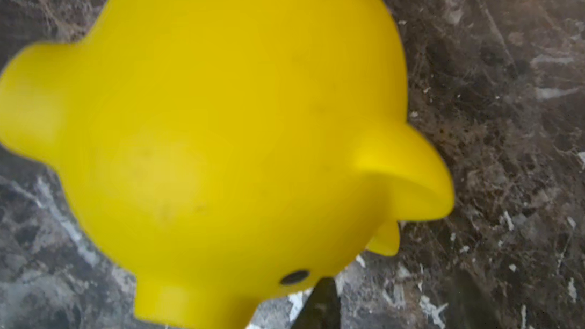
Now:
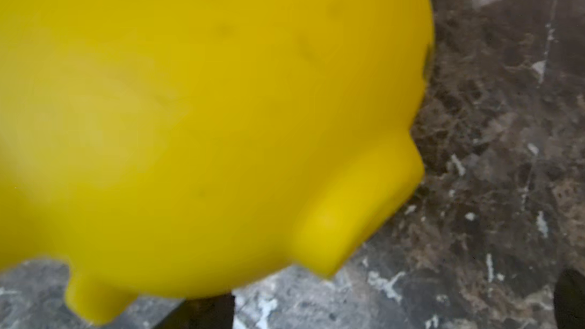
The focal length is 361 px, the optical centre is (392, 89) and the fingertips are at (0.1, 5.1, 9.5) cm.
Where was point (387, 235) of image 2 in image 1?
[442, 267]
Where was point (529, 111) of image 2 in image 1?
[571, 189]
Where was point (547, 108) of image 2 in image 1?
out of view
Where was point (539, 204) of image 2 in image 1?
[571, 271]
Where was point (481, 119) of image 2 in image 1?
[532, 187]
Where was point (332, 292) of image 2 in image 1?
[388, 306]
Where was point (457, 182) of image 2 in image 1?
[506, 235]
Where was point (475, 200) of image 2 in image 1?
[518, 255]
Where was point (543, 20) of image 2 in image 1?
out of view
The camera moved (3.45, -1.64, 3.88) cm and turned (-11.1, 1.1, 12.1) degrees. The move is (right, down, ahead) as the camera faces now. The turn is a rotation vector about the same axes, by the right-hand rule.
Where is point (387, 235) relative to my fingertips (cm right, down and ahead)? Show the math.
Same point in image 1: (442, 267)
Lens distortion: small
Corrected for the turn = (442, 267) rotated by (11.1, -1.1, -12.1) degrees = (458, 174)
Shift in x = 458 − 387 = 71 px
Pixels from centre = 458 − 392 = 66 px
Depth = (focal length × move right − pixels from centre × move ahead) ÷ shift = (361 × 3.45 − 66 × 3.88) ÷ 71 = (1245.45 − 256.08) ÷ 71 = 989.37 ÷ 71 = 13.9 cm
Right of the camera ≈ -0.2 cm
Down from the camera ≈ 5.3 cm
Offset = (right, down, depth) − fingertips = (-0.2, 5.3, 13.9) − (0.1, 5.1, 9.5) = (-0.3, 0.2, 4.4) cm
If I closed now, would that point be between the fingertips? no
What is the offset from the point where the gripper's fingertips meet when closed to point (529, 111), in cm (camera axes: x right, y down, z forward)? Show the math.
Same point in image 1: (571, 189)
Lens distortion: small
Corrected for the turn = (571, 189) rotated by (11.1, -1.1, -12.1) degrees = (568, 79)
Shift in x = 568 − 529 = 39 px
Pixels from centre = 568 − 392 = 176 px
Depth = (focal length × move right − pixels from centre × move ahead) ÷ shift = (361 × 3.45 − 176 × 3.88) ÷ 39 = (1245.45 − 682.88) ÷ 39 = 562.57 ÷ 39 = 14.4 cm
Right of the camera = (x − centre x) × depth ÷ focal length = (529 − 392) × 14.4 ÷ 361 = 5.5 cm
Down from the camera = (y − centre y) × depth ÷ focal length = (111 − 89) × 14.4 ÷ 361 = 0.9 cm
Offset = (right, down, depth) − fingertips = (5.5, 0.9, 14.4) − (0.1, 5.1, 9.5) = (5.4, -4.2, 4.9) cm
If I closed now, would that point be between the fingertips? no
